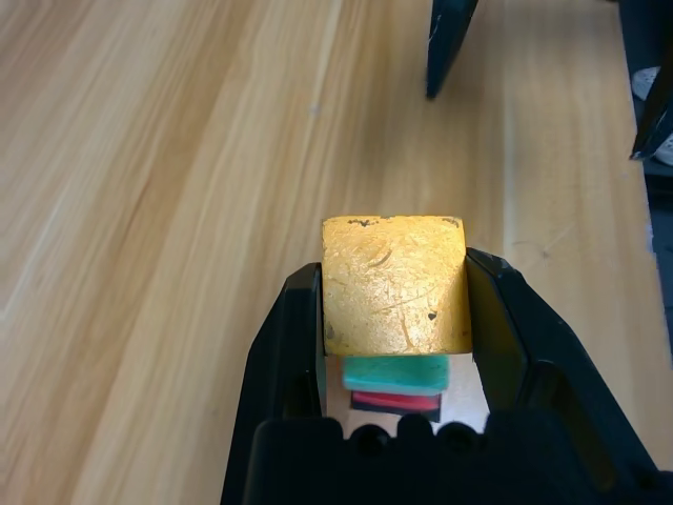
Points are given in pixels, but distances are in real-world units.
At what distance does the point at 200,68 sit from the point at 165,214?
134 mm

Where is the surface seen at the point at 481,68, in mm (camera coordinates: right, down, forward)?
(111, -143, 319)

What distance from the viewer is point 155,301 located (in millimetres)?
259

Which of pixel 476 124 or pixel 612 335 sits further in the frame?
pixel 476 124

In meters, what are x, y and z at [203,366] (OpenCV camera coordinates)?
(-0.079, 0.067, 0.241)

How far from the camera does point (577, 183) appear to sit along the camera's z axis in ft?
0.903

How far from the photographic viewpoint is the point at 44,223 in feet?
0.939

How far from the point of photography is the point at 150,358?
0.245m

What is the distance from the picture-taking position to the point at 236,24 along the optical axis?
13.93 inches

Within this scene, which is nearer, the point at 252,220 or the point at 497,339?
the point at 497,339

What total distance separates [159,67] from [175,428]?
0.280m

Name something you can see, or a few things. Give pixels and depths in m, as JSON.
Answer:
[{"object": "yellow block", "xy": [393, 283], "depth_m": 0.109}]

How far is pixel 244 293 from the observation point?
10.17 inches

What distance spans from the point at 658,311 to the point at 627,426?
0.224m

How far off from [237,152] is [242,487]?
0.887 ft

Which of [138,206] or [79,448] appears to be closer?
[79,448]

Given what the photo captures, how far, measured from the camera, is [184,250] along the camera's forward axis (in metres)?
0.272

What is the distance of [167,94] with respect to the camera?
327 mm
